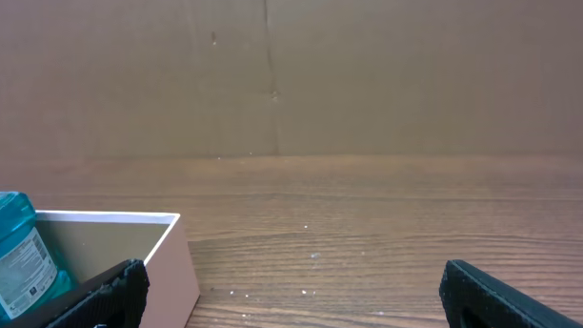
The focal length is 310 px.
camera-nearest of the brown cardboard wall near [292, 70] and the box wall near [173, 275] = The box wall
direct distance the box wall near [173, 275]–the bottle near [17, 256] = 13.2 cm
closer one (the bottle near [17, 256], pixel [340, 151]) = The bottle near [17, 256]
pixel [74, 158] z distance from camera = 69.7 cm
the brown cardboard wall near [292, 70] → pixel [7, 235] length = 45.4 cm
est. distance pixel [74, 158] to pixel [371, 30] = 68.8 cm
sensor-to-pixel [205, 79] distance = 58.7 cm
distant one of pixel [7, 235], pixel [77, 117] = Pixel [77, 117]
